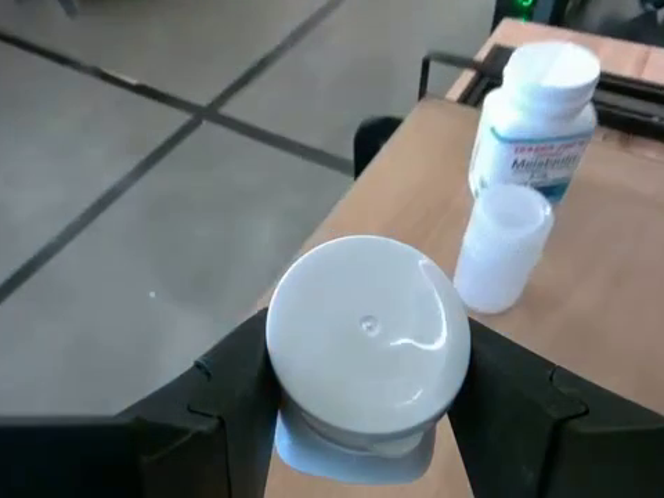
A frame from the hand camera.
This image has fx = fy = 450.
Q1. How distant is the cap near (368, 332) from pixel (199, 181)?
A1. 69.6 in.

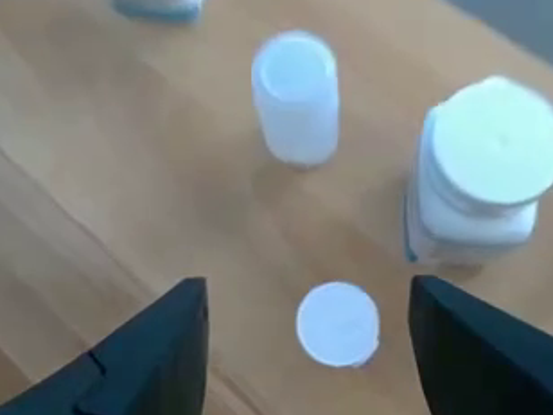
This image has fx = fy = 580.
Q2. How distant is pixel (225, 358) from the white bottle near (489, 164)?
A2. 5.3 in.

